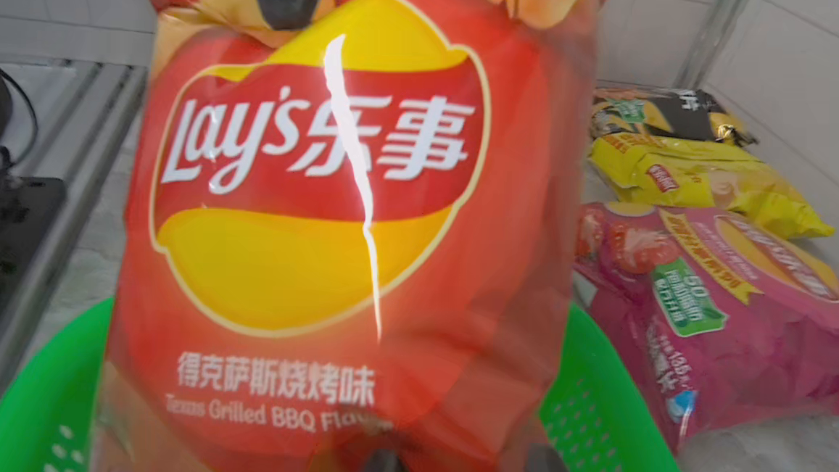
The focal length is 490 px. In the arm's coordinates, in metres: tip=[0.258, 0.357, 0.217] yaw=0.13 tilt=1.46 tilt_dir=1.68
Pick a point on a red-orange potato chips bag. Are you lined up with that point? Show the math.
Red-orange potato chips bag: pixel (344, 296)
Where the gripper would land, going straight down: (463, 469)
Gap right in the image: about -0.029 m
Gap up in the image: about 0.019 m
Image right, in the arm's axes = (cos(yaw), sin(yaw)) = (cos(0.13), sin(0.13)) = (0.992, 0.130)
Image up, in the arm's axes = (-sin(yaw), cos(yaw)) = (-0.130, 0.992)
Move = gap right * image right + gap up * image up = -0.029 * (0.992, 0.130) + 0.019 * (-0.130, 0.992) = (-0.031, 0.015) m
Target = tip + move = (0.258, 0.357) + (-0.031, 0.015) = (0.227, 0.372) m
Distance to move = sqrt((-0.031)^2 + 0.015^2) = 0.034 m
Lined up (within 0.02 m)? 0.034 >= 0.02, so no
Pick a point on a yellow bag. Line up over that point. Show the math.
Yellow bag: pixel (667, 172)
Where the gripper would land, going straight down: (463, 469)
Gap right in the image: about 0.230 m
Gap up in the image: about 0.360 m
Image right, in the arm's axes = (cos(yaw), sin(yaw)) = (cos(0.13), sin(0.13)) = (0.992, 0.130)
Image up, in the arm's axes = (-sin(yaw), cos(yaw)) = (-0.130, 0.992)
Move = gap right * image right + gap up * image up = 0.230 * (0.992, 0.130) + 0.360 * (-0.130, 0.992) = (0.181, 0.387) m
Target = tip + move = (0.258, 0.357) + (0.181, 0.387) = (0.439, 0.744) m
Distance to move = sqrt(0.181^2 + 0.387^2) = 0.427 m
Lined up before moving (within 0.02 m)? 0.427 >= 0.02, so no
